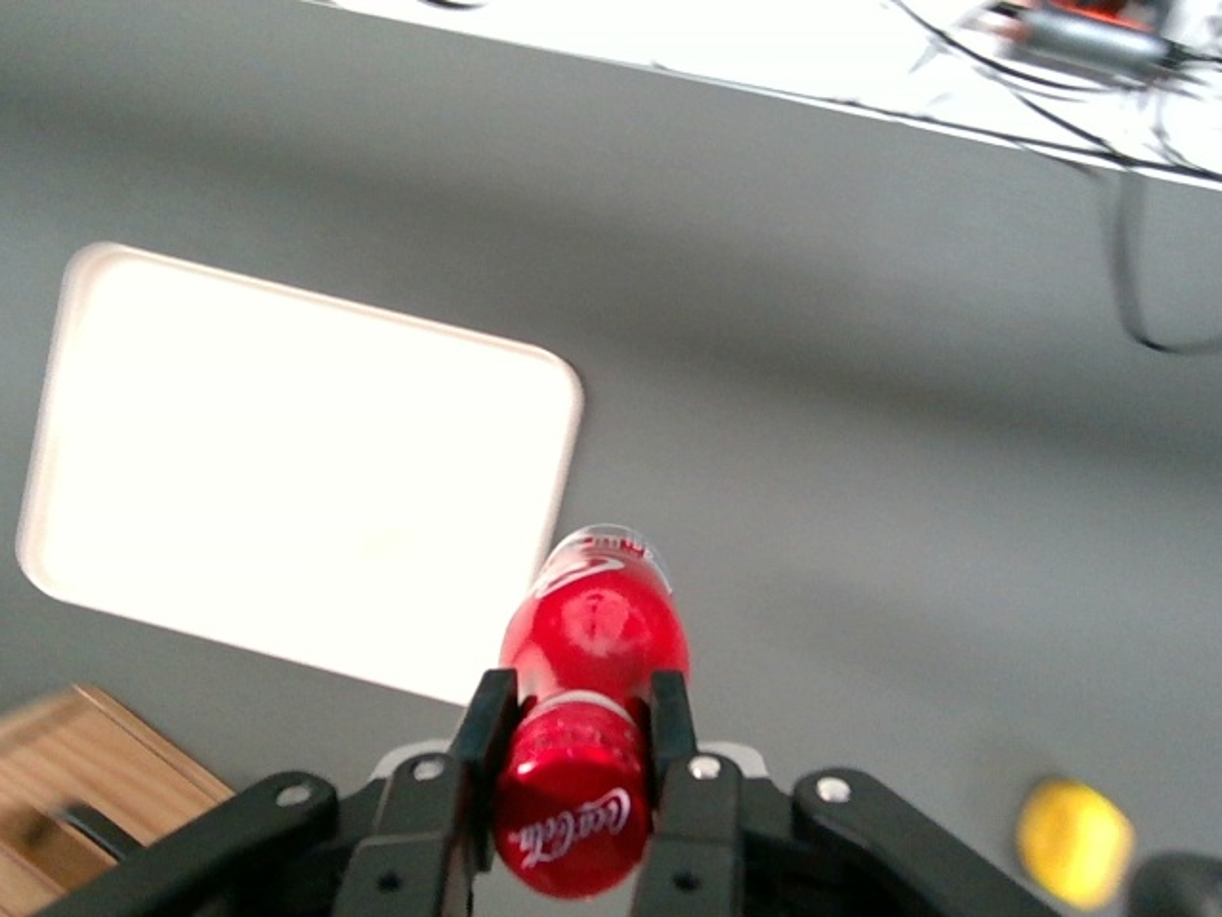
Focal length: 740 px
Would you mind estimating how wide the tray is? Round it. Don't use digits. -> Twenty-seven centimetres
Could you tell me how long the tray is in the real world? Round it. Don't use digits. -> Thirty-nine centimetres
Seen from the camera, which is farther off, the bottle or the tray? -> The tray
